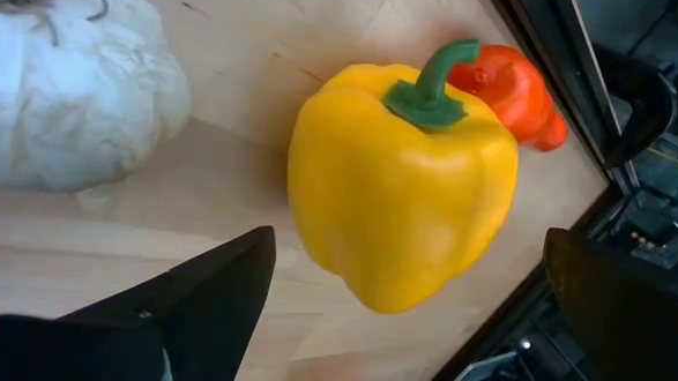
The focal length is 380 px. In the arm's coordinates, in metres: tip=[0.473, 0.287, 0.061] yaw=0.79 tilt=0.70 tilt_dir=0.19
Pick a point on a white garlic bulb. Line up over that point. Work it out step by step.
White garlic bulb: at (72, 81)
Spot straight below the gripper: (398, 241)
Gap right in the picture ≈ -0.055 m
Gap up in the picture ≈ 0.058 m
Picture right, in the arm's axes = (cos(yaw), sin(yaw)) = (cos(0.79), sin(0.79)) = (0.704, 0.710)
Picture up, in the arm's axes = (-sin(yaw), cos(yaw)) = (-0.710, 0.704)
Move = gap right × picture right + gap up × picture up = -0.055 × (0.704, 0.710) + 0.058 × (-0.710, 0.704) = (-0.080, 0.002) m
Target = tip + move = (0.473, 0.287) + (-0.080, 0.002) = (0.393, 0.289) m
Distance to move = √((-0.080)² + 0.002²) = 0.080 m
Lined up to begin with (within 0.02 m)? 0.080 ≥ 0.02, so no
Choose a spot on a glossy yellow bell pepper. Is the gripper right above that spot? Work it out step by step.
Glossy yellow bell pepper: at (394, 185)
Spot straight below the gripper: (398, 241)
Gap right in the picture ≈ 0.000 m
Gap up in the picture ≈ 0.020 m
Picture right, in the arm's axes = (cos(yaw), sin(yaw)) = (cos(0.79), sin(0.79)) = (0.704, 0.710)
Picture up, in the arm's axes = (-sin(yaw), cos(yaw)) = (-0.710, 0.704)
Move = gap right × picture right + gap up × picture up = 0.000 × (0.704, 0.710) + 0.020 × (-0.710, 0.704) = (-0.014, 0.014) m
Target = tip + move = (0.473, 0.287) + (-0.014, 0.014) = (0.459, 0.301) m
Distance to move = √((-0.014)² + 0.014²) = 0.01980 m
Lined up (within 0.02 m)? 0.01980 < 0.02, so yes
